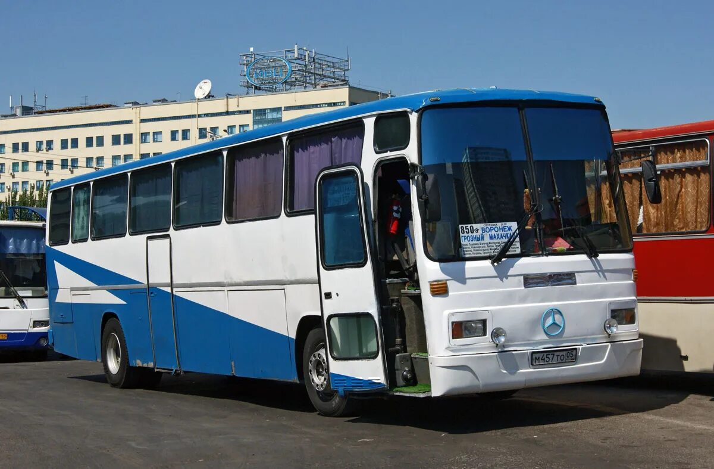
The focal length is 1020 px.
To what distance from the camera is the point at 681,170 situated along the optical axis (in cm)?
1219

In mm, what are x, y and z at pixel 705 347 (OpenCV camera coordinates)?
(4020, 1302, 11734)

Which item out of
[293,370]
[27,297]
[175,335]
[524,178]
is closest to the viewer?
[524,178]

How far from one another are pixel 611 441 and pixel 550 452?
77 centimetres

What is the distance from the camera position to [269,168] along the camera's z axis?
12.1 m

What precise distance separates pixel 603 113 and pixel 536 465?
13.9 ft

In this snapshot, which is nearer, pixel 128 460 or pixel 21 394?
pixel 128 460

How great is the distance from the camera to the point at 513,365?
9.55m

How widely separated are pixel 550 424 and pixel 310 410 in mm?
3187

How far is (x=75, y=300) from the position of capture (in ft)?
56.9

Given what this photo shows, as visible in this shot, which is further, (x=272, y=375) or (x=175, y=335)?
(x=175, y=335)

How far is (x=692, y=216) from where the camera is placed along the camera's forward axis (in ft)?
39.1

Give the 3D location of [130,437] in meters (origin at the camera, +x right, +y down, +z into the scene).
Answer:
(-2.28, 2.05, 10.27)

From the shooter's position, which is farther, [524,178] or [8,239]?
[8,239]

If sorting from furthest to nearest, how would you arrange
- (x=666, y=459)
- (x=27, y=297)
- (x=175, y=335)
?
1. (x=27, y=297)
2. (x=175, y=335)
3. (x=666, y=459)

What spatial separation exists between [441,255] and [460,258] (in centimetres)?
19

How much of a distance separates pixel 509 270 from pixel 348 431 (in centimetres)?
228

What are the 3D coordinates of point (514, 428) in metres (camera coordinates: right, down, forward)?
(1.54, 1.89, 9.95)

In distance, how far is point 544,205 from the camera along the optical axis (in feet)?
32.4

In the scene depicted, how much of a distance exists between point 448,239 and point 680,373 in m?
7.68

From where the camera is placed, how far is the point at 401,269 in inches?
408

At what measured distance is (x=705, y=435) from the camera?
9320 mm

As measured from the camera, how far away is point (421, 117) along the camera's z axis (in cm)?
970
